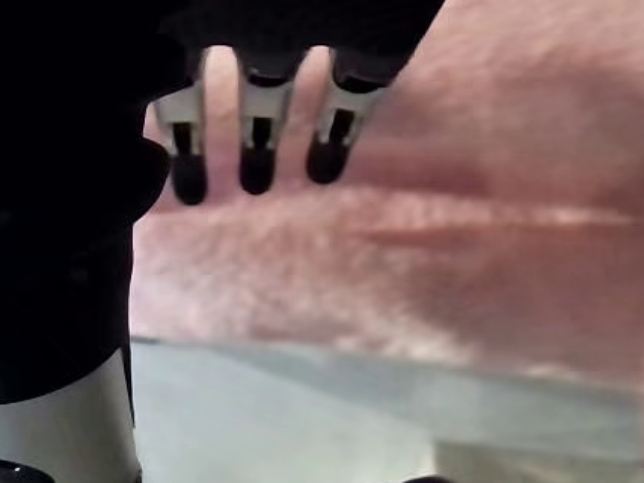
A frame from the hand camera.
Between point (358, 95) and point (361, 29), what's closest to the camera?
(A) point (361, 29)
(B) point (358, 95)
A
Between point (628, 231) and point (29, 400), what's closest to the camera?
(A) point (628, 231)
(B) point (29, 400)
B
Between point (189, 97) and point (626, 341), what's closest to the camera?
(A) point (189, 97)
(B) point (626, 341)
A
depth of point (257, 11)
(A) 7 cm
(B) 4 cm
A
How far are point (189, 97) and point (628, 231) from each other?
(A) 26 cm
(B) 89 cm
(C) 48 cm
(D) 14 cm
A
